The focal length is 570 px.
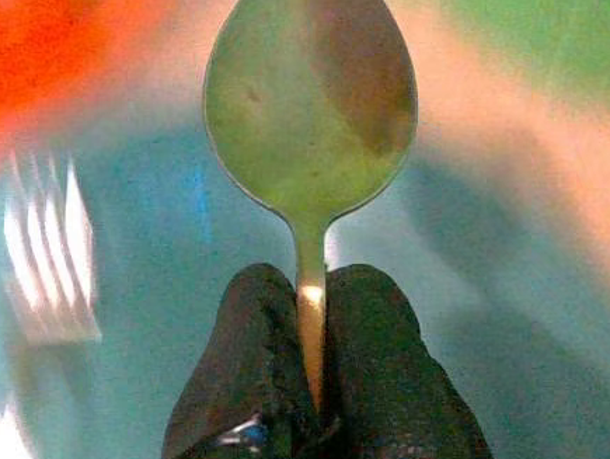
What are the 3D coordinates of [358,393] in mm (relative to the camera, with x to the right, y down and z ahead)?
(6, 19, 66)

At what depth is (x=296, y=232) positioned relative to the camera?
11.0 centimetres

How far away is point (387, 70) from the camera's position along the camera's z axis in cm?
12.1

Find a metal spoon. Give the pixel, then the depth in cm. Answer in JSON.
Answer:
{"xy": [312, 72], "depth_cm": 11.7}

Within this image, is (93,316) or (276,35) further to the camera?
(93,316)

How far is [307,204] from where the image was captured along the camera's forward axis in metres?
0.111

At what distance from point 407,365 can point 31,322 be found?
0.119 metres

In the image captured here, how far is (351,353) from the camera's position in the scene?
72 millimetres

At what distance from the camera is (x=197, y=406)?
0.064 metres

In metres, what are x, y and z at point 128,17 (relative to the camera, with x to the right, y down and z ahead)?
(-0.076, -0.090, 0.240)

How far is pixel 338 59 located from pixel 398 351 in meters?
0.069

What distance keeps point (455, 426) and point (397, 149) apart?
0.224 ft

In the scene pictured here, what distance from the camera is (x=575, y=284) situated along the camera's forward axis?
0.512 feet

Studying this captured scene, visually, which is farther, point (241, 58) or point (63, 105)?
point (63, 105)

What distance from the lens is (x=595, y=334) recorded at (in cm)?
14.4

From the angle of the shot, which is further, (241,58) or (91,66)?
(91,66)

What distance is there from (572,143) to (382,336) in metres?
0.151

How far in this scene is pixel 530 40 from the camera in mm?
214
